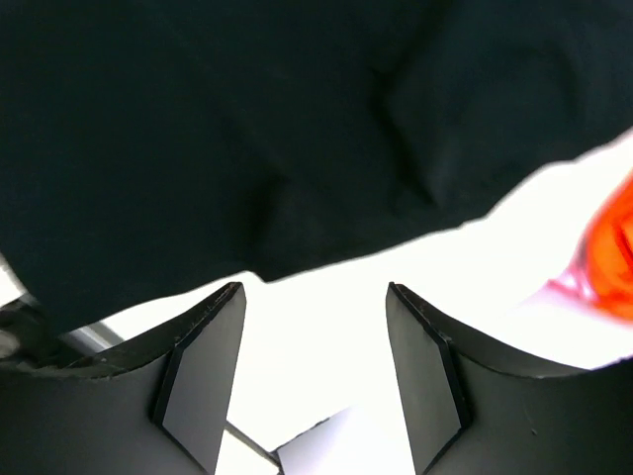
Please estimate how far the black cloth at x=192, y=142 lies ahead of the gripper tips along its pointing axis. approx. 0.122 m
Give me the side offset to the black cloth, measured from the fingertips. 0.077 m to the left
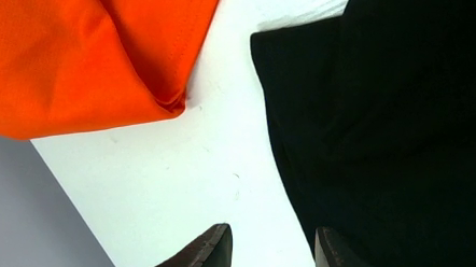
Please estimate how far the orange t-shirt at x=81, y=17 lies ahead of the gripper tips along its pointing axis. approx. 0.139 m
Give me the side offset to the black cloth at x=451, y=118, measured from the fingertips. 0.091 m to the right
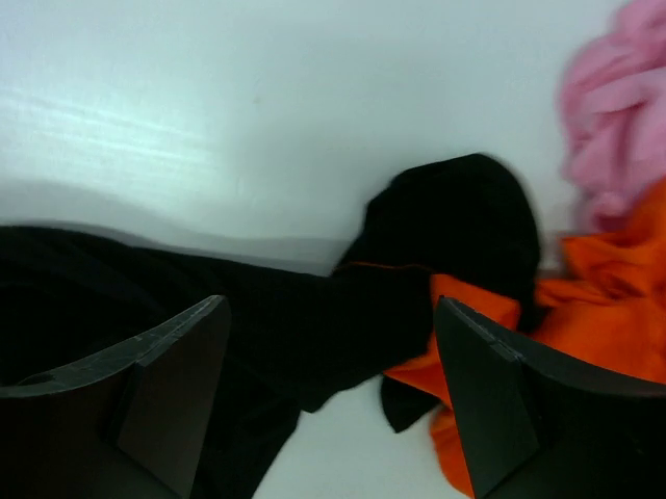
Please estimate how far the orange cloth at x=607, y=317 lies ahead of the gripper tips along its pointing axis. approx. 0.067 m
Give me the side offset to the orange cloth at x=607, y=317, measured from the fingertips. 0.192 m to the right
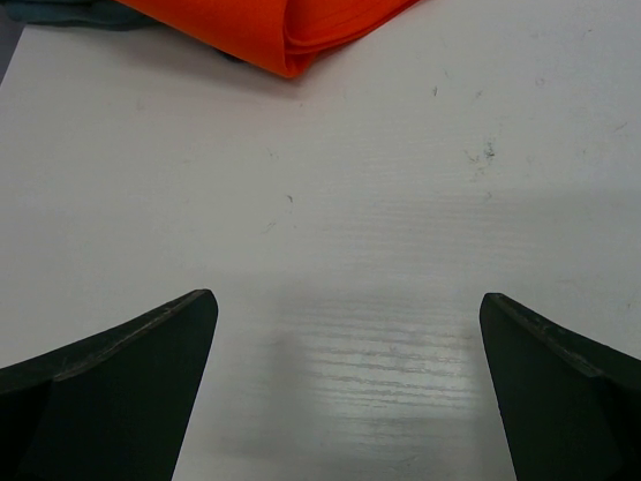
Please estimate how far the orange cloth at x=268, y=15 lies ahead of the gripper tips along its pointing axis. approx. 0.128 m
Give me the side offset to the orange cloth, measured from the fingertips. 0.039 m to the left
